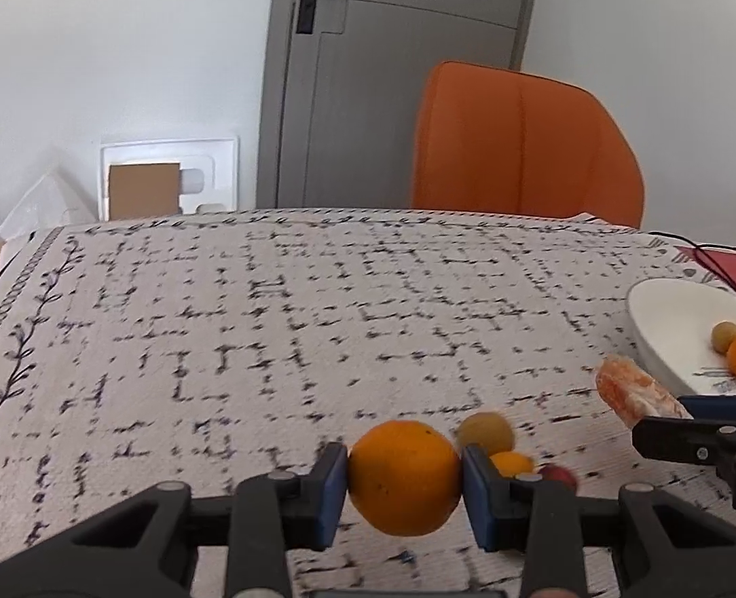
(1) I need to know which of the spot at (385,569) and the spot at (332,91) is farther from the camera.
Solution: spot at (332,91)
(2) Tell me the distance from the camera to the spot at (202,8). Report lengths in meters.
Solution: 1.30
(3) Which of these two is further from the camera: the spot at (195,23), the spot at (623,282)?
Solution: spot at (195,23)
